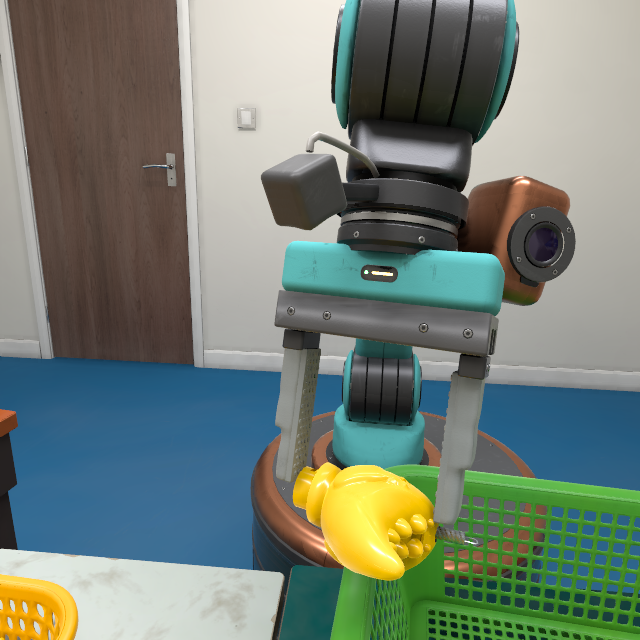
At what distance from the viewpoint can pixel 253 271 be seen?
257.6cm

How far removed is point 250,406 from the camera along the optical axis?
2303 millimetres

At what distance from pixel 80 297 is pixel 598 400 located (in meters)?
2.644

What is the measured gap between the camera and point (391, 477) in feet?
0.847

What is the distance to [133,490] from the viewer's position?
5.543 feet

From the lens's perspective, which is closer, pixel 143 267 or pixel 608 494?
pixel 608 494

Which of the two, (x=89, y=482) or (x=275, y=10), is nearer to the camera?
(x=89, y=482)

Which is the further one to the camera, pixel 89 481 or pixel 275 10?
pixel 275 10

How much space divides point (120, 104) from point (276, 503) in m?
2.165

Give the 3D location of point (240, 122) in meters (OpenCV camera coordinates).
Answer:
(-0.367, -0.911, 2.373)

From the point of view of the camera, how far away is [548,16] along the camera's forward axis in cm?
215.9

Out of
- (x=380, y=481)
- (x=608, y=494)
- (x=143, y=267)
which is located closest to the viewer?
(x=380, y=481)

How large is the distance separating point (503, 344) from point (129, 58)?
2.231 metres

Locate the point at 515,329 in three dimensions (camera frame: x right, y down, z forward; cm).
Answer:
(96.7, 4.7, 254.5)

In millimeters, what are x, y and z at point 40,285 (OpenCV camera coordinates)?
(-1458, -180, 2684)

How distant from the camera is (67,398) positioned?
2.336 meters

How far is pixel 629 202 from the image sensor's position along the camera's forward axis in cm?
233.6

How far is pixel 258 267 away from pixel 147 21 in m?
1.199

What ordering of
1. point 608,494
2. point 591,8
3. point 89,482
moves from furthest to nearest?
point 591,8, point 89,482, point 608,494

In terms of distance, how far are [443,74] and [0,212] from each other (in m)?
2.928

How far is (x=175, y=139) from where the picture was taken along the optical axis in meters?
2.431

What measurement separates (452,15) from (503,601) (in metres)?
0.414

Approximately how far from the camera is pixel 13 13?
2337mm
